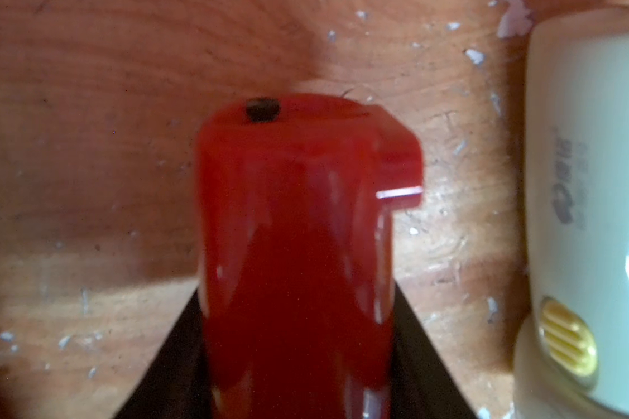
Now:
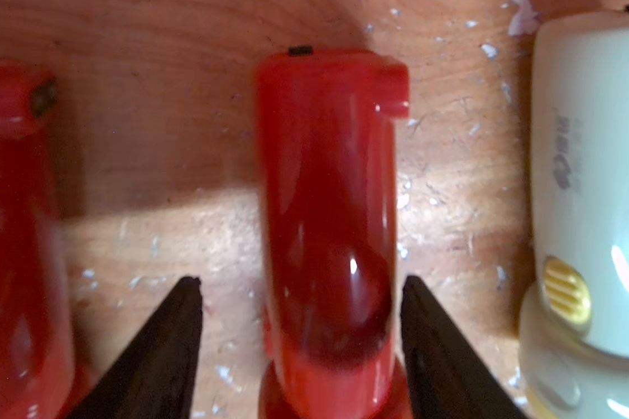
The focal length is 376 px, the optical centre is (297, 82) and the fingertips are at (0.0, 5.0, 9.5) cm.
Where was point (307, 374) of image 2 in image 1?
out of view
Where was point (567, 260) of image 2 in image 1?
[569, 305]
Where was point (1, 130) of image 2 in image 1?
out of view
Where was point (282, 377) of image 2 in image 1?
out of view
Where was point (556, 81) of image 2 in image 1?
[555, 96]
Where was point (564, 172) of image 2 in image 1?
[565, 204]
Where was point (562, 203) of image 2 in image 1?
[563, 239]
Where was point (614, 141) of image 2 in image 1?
out of view
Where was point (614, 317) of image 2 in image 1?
[625, 372]
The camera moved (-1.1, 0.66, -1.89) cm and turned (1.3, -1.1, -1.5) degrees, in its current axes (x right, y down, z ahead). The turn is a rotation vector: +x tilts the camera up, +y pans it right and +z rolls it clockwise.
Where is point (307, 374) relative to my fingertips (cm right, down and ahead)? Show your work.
In image 1: out of view, so can't triangulate
Depth ≈ 9.1 cm
Right of the camera ≈ 0.2 cm
Down from the camera ≈ 6.6 cm
From the fingertips = (right, down, depth) − fingertips = (0.2, 6.6, 9.1) − (0.0, 5.0, 9.5) = (0.2, 1.6, -0.4) cm
If I closed now, would that point be between the fingertips? maybe
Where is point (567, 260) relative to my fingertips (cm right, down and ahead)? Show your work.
In image 1: (569, 305)
Lens distortion: small
With the camera's turn undone = (569, 305) rotated by (-1.3, 1.1, 1.5) degrees = (578, 327)
Shift in y = 327 − 260 = 67 px
Pixels from centre = 327 − 82 = 245 px
Depth = (focal length × move down − pixels from centre × move ahead) ÷ shift = (376 × 0.66 − 245 × (-1.89)) ÷ 67 = (248.16 − (-463.05)) ÷ 67 = 711.21 ÷ 67 = 10.6 cm
Right of the camera ≈ 7.6 cm
Down from the camera ≈ 4.7 cm
From the fingertips = (right, down, depth) − fingertips = (7.6, 4.7, 10.6) − (0.0, 5.0, 9.5) = (7.6, -0.3, 1.1) cm
If I closed now, would that point be between the fingertips? no
